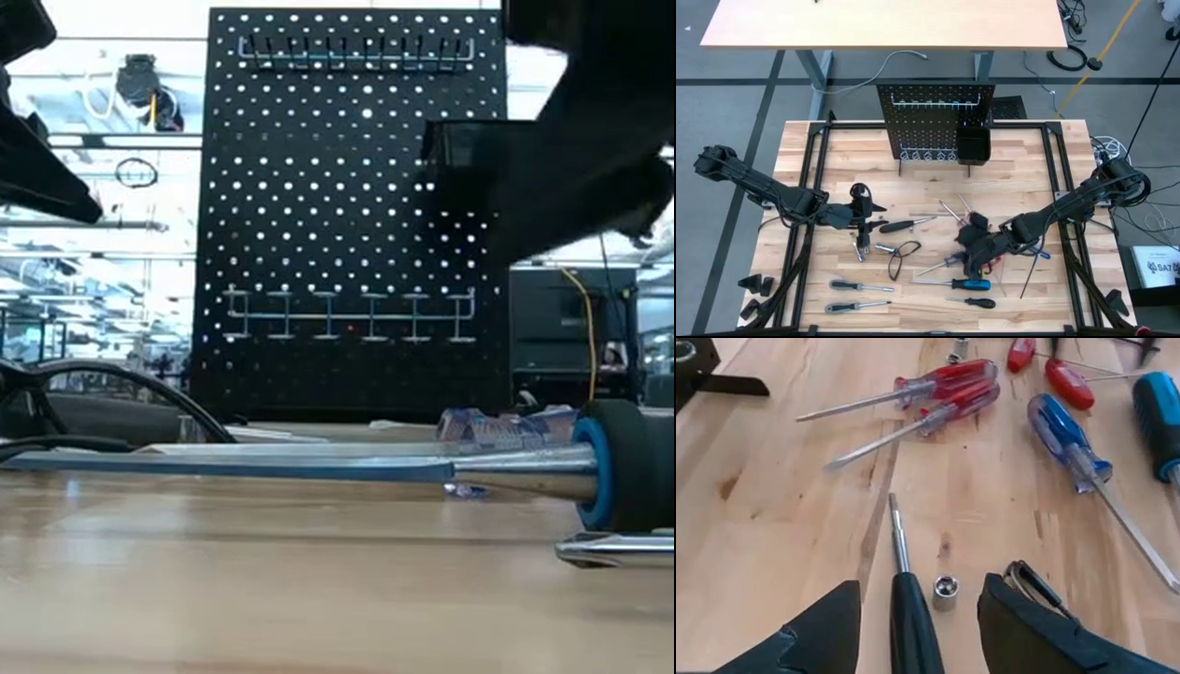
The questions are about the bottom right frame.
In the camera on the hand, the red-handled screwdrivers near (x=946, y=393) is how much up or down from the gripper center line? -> 6.1 centimeters up
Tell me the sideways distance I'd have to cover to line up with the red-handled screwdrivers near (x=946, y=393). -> 4.8 centimeters right
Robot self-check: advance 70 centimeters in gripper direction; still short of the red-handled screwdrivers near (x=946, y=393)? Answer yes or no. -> No
